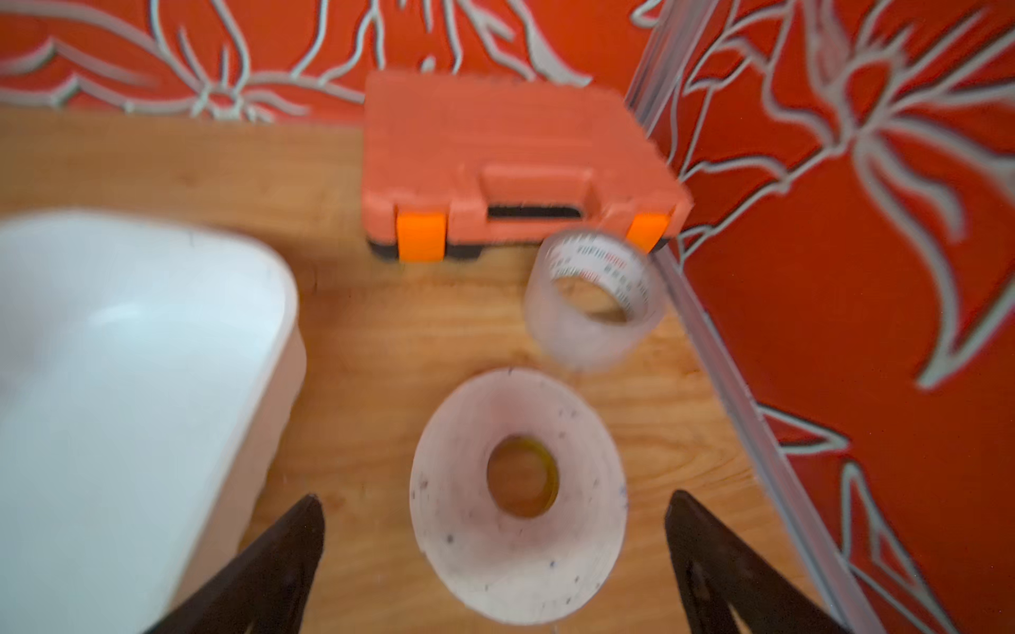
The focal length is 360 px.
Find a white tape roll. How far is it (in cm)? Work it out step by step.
Location: (523, 569)
Opposite edges: (418, 444), (619, 550)
Size in the image = √((619 − 418)² + (550 − 444)²) = 227 px
Actual size ≈ 12.4 cm
Distance from the camera = focal length × actual size ÷ size in the image = 360 × 12.4 ÷ 227 = 19.7 cm
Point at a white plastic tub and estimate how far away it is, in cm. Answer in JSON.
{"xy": [153, 357], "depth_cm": 20.7}
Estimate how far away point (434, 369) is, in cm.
23.7
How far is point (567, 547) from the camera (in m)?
0.192
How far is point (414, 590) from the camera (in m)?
0.173
